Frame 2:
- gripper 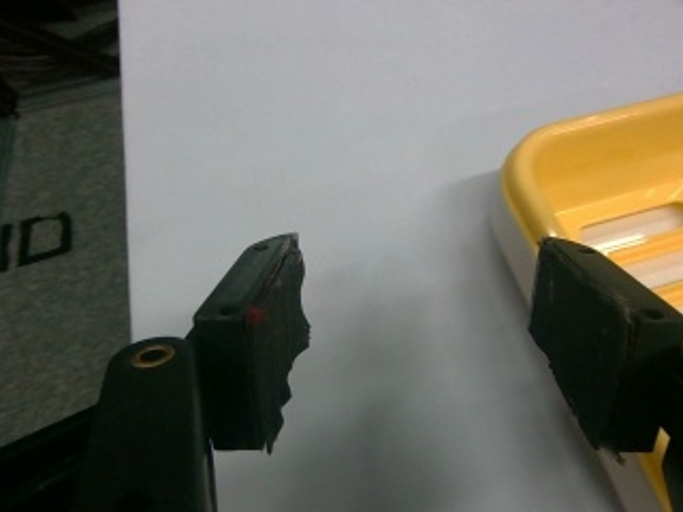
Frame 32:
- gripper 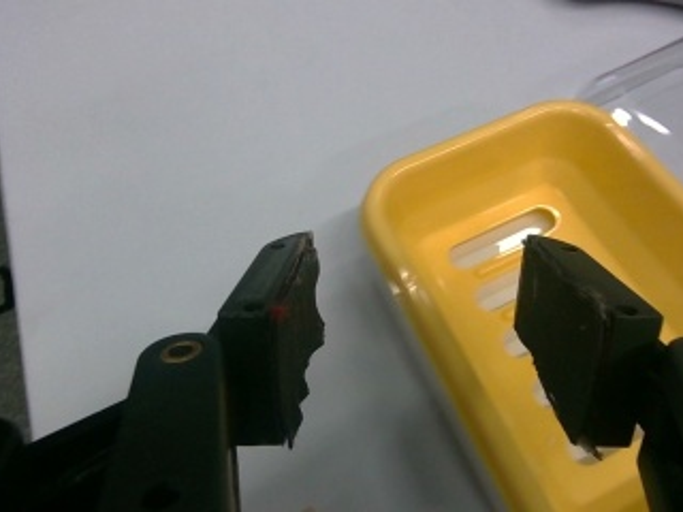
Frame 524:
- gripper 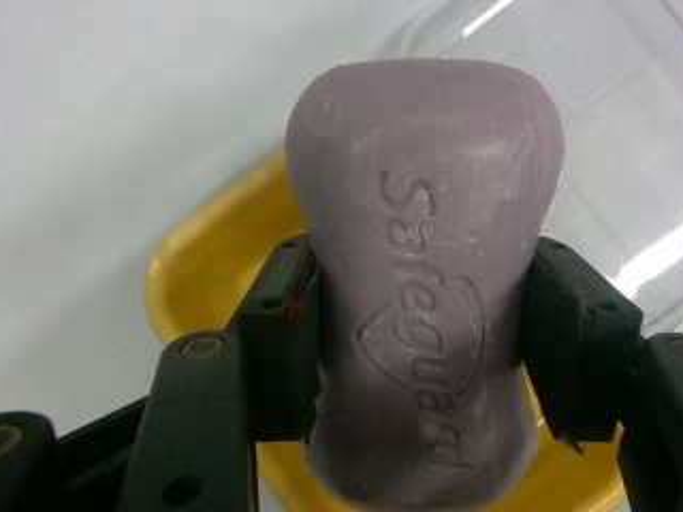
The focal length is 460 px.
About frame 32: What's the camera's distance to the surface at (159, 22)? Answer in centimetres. Roughly 26.7 centimeters.
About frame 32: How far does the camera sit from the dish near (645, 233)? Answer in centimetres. Its depth is about 14.5 centimeters.
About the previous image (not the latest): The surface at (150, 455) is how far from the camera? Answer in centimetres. 5.4 centimeters from the camera.
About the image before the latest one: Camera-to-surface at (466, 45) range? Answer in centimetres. It's about 22.6 centimeters away.
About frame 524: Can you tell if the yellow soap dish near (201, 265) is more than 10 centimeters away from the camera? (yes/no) yes
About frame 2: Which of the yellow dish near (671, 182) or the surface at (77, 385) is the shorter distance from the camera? Closer: the yellow dish near (671, 182)
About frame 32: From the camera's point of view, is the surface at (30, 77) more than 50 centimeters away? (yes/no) no
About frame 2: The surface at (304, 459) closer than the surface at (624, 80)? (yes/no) yes
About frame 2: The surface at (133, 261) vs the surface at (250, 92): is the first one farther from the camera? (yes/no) no
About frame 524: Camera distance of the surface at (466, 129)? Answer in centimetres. The depth is 7.8 centimeters.
